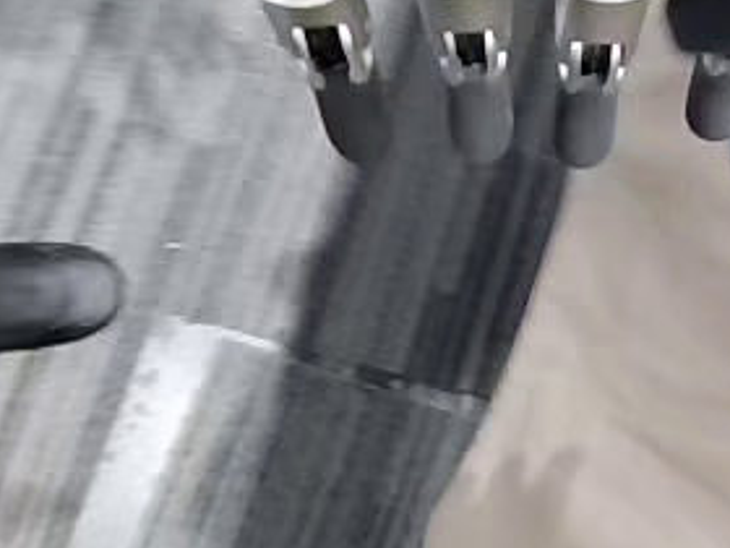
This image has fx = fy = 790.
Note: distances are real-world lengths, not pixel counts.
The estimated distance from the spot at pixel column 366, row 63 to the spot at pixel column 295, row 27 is 18 millimeters.
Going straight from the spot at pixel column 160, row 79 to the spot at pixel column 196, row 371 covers 216 millimeters.
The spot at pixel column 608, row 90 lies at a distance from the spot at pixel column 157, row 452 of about 530 millimeters.
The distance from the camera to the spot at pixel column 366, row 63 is 151 millimeters.
